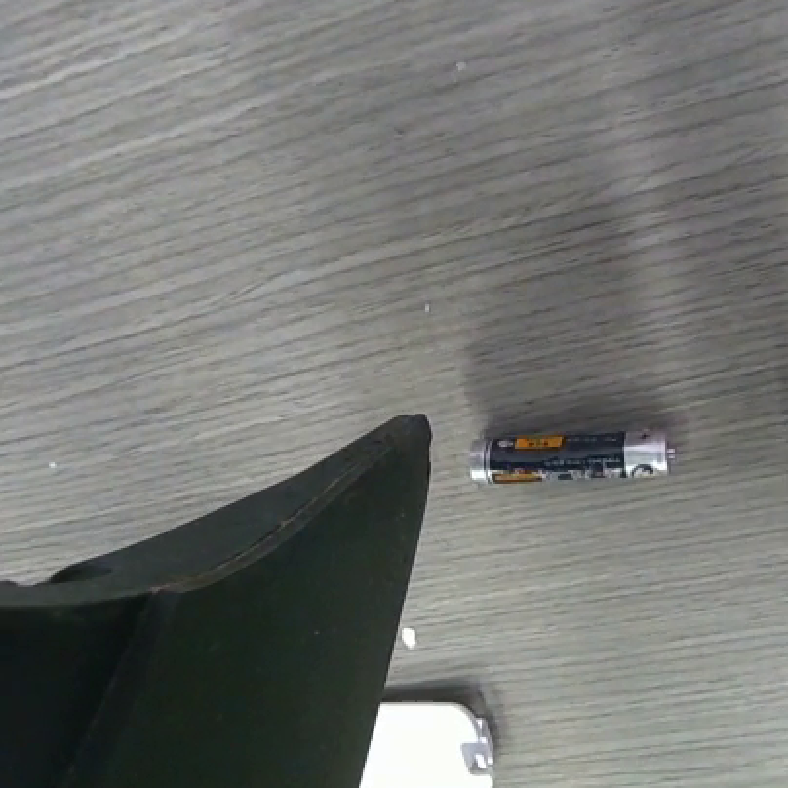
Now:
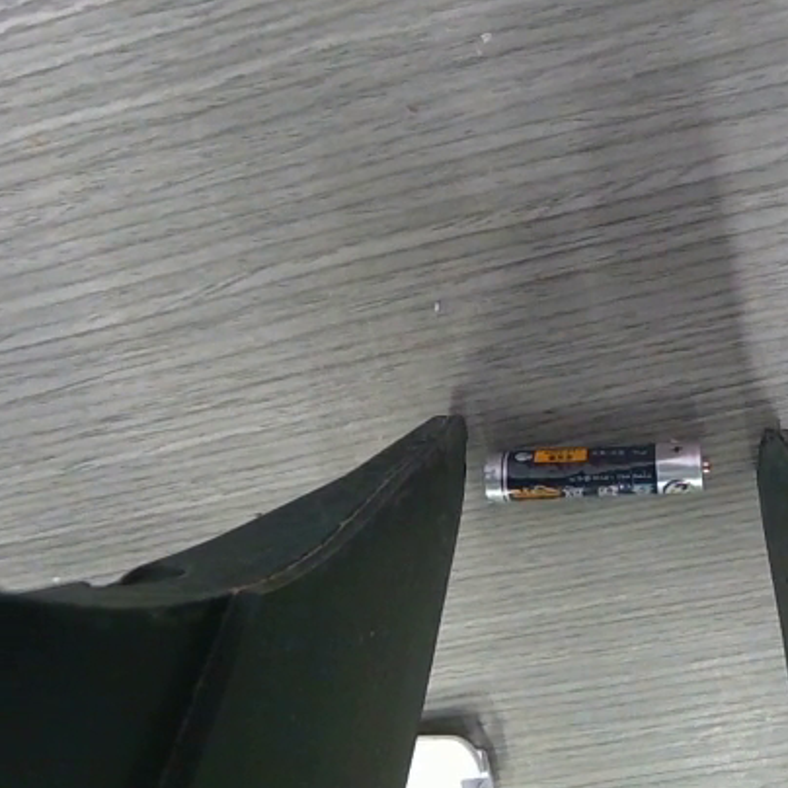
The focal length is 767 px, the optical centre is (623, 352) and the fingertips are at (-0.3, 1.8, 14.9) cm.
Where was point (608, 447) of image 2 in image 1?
[583, 434]
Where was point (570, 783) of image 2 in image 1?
[565, 753]
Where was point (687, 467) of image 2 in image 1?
[652, 453]
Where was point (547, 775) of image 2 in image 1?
[543, 744]
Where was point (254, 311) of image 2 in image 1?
[271, 313]
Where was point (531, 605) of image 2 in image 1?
[522, 583]
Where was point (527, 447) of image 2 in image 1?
[509, 435]
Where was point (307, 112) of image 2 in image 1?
[309, 137]
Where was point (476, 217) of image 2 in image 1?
[458, 226]
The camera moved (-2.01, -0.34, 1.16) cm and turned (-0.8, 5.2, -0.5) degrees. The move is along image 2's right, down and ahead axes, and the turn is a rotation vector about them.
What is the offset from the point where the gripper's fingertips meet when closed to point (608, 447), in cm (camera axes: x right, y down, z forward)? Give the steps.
In image 1: (583, 434)
Lens distortion: small
With the camera's turn undone = (583, 434) rotated by (0.8, -5.2, 0.5) degrees = (512, 423)
Disparity in x = 512 - 608 = -96 px
Pixels from centre = 512 - 623 = -111 px
Depth = (focal length × move right - pixels from centre × move ahead) / disparity = (767 × (-2.01) - (-111) × 1.16) / (-96) = (-1541.67 - (-128.76)) / (-96) = -1412.91 / (-96) = 14.7 cm
Right of the camera = (x - centre x) × depth / focal length = (608 - 623) × 14.7 / 767 = -0.3 cm
Down from the camera = (y - centre y) × depth / focal length = (447 - 352) × 14.7 / 767 = 1.8 cm
From the fingertips = (right, down, depth) - fingertips = (-0.3, 1.8, 14.7) - (-0.3, 1.8, 14.9) = (0.0, 0.0, -0.2) cm
If I closed now, would that point be between the fingertips? yes
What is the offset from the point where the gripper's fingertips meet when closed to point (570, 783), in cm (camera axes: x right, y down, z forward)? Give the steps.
In image 1: (565, 753)
Lens distortion: small
With the camera's turn undone = (565, 753) rotated by (0.8, -5.2, 0.5) degrees = (492, 743)
Disparity in x = 492 - 570 = -78 px
Pixels from centre = 492 - 623 = -131 px
Depth = (focal length × move right - pixels from centre × move ahead) / disparity = (767 × (-2.01) - (-131) × 1.16) / (-78) = (-1541.67 - (-151.96)) / (-78) = -1389.71 / (-78) = 17.8 cm
Right of the camera = (x - centre x) × depth / focal length = (570 - 623) × 17.8 / 767 = -1.2 cm
Down from the camera = (y - centre y) × depth / focal length = (783 - 352) × 17.8 / 767 = 10.0 cm
From the fingertips = (right, down, depth) - fingertips = (-1.2, 10.0, 17.8) - (-0.3, 1.8, 14.9) = (-0.9, 8.2, 2.9) cm
If I closed now, would that point be between the fingertips? no
